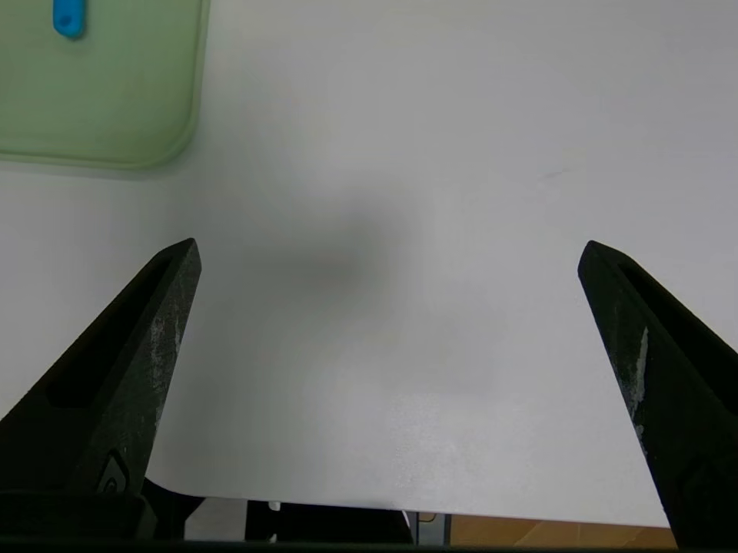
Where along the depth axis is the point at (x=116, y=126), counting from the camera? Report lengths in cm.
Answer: About 26.5 cm from the camera.
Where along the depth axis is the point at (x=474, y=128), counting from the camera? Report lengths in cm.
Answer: About 28.2 cm from the camera.
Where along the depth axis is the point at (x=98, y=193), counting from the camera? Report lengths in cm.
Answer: About 26.3 cm from the camera.
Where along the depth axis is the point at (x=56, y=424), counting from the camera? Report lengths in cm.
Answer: About 6.7 cm from the camera.
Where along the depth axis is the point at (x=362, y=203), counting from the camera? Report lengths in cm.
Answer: About 27.5 cm from the camera.
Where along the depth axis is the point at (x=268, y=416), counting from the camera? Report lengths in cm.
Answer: About 26.3 cm from the camera.
